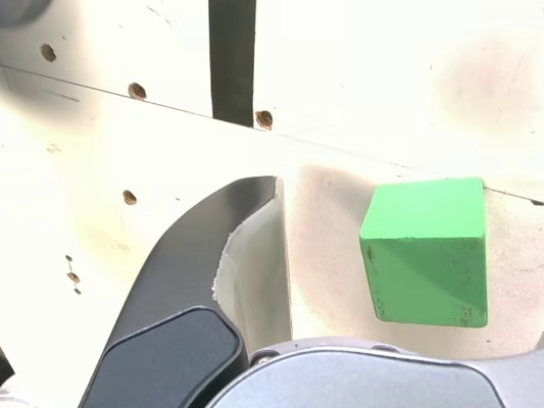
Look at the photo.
Distance from camera: which is greater, the point at (105, 214) or the black strip at (232, 45)? the point at (105, 214)
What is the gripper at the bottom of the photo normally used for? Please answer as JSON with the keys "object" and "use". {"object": "gripper", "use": "grasping and holding objects"}
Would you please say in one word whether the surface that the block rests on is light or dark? Light
Is the point at (163, 259) more remote from the camera than the point at (422, 220)? no
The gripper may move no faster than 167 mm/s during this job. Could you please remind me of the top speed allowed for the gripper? The gripper's top allowed speed is 167 mm/s.
Which is the more distant of the point at (213, 78) and the green cube at (427, 248)? the point at (213, 78)
I'd like to know the distance between the green cube at (427, 248) and the point at (531, 225). approximately 0.057 m
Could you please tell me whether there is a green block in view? Yes, there is.
